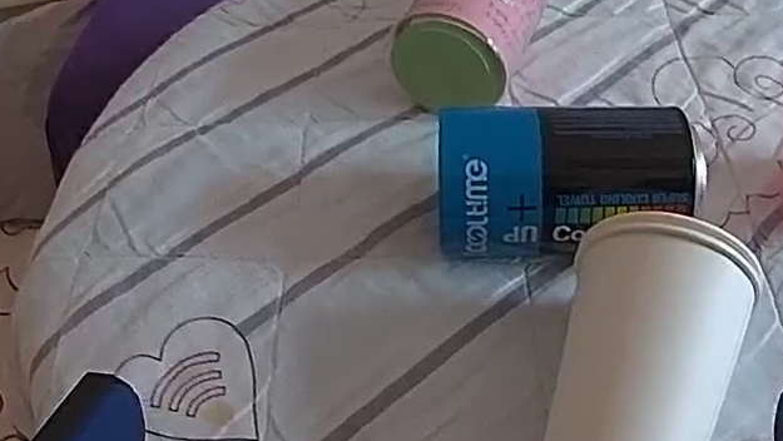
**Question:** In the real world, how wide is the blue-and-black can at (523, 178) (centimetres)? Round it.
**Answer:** ~6 centimetres

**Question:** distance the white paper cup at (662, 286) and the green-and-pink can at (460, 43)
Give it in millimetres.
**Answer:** ~178 millimetres

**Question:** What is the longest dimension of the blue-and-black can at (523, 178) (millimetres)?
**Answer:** ~110 millimetres

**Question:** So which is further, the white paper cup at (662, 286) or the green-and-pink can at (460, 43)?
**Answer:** the green-and-pink can

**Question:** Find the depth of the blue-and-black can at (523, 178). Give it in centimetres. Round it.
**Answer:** ~31 centimetres

